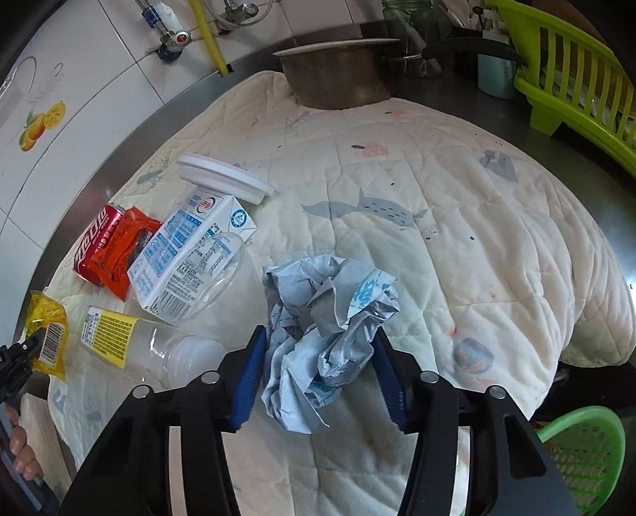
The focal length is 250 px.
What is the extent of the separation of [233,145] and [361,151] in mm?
211

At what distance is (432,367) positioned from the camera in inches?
4.32

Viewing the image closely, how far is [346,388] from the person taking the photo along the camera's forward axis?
118 mm

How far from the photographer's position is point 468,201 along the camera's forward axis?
15.0cm

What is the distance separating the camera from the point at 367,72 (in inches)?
8.99

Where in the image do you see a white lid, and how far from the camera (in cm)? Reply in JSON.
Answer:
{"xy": [226, 178], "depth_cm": 15.8}

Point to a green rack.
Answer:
[572,79]

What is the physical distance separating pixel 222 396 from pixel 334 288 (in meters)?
0.059

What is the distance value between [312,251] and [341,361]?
9.1 cm

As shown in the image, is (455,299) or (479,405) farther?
(455,299)

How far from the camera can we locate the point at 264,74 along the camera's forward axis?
349 millimetres

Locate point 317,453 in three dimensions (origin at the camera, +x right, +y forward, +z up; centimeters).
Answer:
(0.0, 10.4, -9.8)

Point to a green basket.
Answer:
(588, 448)

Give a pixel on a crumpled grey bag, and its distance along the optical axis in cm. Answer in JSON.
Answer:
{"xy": [329, 317], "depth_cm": 9.2}

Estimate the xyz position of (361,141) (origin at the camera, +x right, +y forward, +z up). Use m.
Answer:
(0.046, 0.224, 0.132)

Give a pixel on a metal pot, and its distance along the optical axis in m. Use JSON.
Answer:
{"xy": [338, 75], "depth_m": 0.235}

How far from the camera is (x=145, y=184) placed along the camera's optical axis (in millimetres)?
305

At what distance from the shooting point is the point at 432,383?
0.071 meters

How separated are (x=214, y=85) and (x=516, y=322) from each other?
50.2 cm

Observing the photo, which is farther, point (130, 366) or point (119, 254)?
point (119, 254)

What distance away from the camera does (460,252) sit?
0.135m

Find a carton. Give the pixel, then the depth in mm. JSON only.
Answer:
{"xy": [195, 246], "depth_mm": 158}
